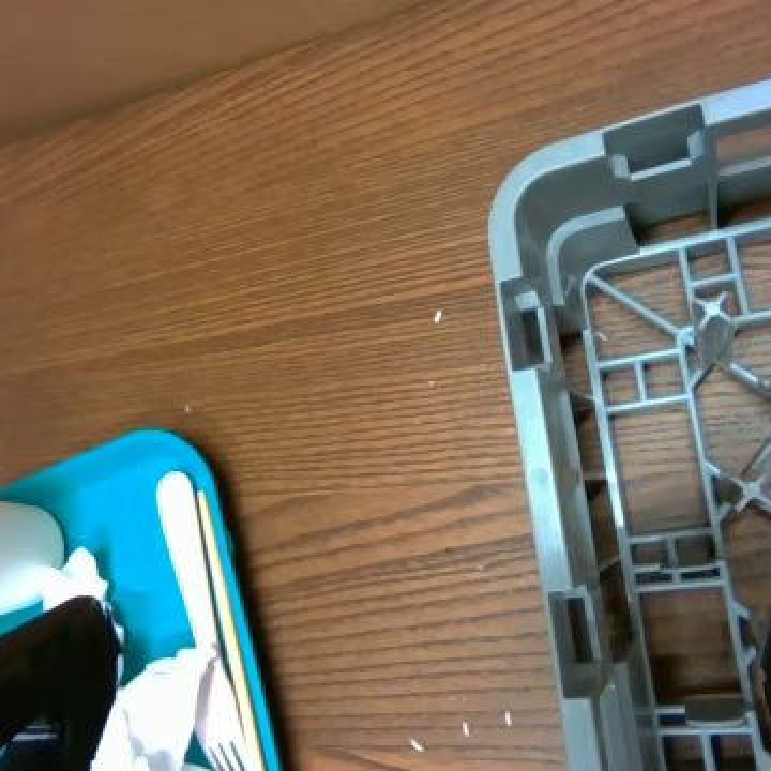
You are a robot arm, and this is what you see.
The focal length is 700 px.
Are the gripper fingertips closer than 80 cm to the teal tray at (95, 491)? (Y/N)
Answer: Y
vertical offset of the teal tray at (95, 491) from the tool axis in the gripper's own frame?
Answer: down by 15.1 cm
